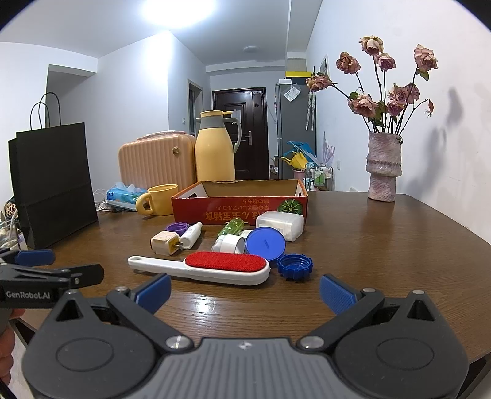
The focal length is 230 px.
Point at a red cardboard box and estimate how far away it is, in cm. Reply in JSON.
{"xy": [208, 203], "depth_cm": 52.9}
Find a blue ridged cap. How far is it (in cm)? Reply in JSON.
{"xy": [295, 266], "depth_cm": 33.9}
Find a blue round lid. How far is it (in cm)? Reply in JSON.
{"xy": [266, 243], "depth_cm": 37.4}
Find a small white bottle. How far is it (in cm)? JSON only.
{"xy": [190, 237], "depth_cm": 43.1}
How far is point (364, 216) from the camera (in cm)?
56.3
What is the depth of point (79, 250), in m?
0.434
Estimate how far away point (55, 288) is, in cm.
11.6
